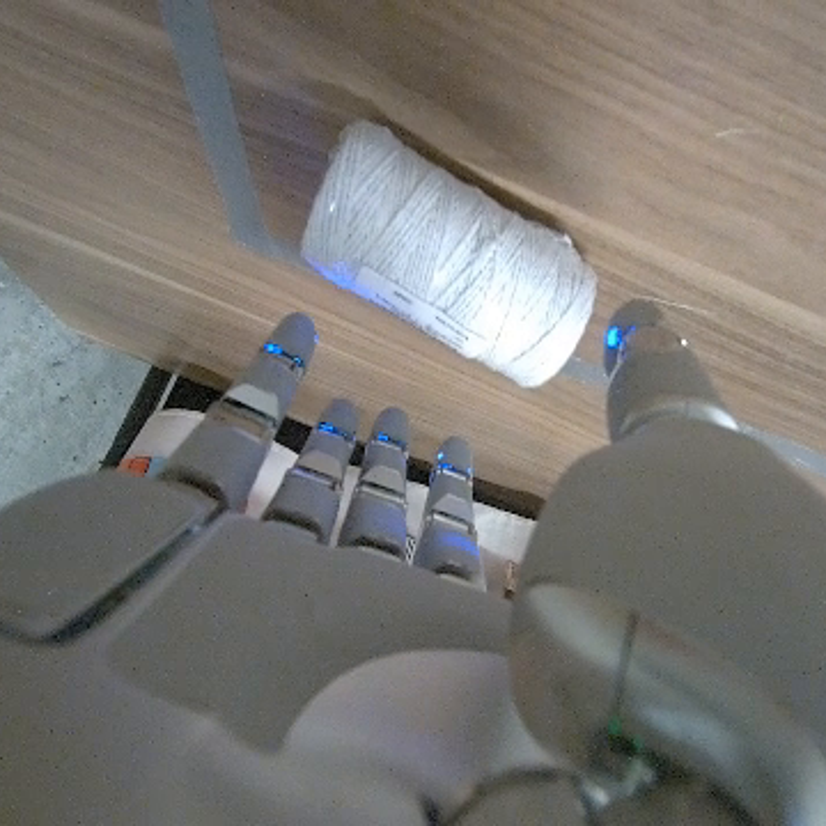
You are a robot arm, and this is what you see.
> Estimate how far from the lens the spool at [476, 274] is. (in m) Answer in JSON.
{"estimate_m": 0.170}
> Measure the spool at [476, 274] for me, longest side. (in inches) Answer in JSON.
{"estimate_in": 3.8}
